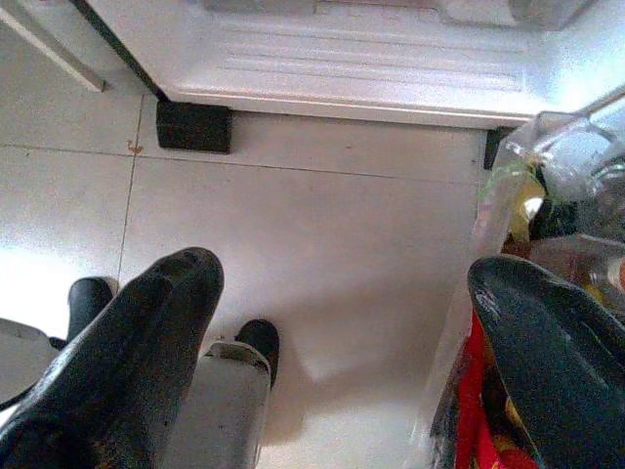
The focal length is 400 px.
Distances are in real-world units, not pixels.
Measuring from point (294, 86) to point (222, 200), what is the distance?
0.704ft

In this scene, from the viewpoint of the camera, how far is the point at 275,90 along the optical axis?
0.572 meters

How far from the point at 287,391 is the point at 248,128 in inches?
16.96

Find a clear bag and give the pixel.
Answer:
(547,177)

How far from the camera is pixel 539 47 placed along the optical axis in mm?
572

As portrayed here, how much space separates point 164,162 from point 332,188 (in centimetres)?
28.0

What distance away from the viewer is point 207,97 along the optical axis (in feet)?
1.928

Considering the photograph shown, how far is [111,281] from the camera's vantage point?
2.076 feet

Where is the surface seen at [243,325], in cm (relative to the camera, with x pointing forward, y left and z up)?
(63.1, 11.3, -15.3)

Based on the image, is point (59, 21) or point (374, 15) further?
point (374, 15)

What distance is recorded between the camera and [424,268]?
25.25 inches

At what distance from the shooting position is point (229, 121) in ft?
2.091

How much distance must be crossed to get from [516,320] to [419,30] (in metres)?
0.593

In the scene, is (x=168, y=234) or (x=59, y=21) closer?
(x=59, y=21)

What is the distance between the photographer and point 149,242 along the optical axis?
0.638m

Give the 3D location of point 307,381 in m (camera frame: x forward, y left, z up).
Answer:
(0.626, 0.011, -0.241)

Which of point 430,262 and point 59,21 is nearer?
point 59,21

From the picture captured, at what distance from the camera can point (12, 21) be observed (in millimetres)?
473
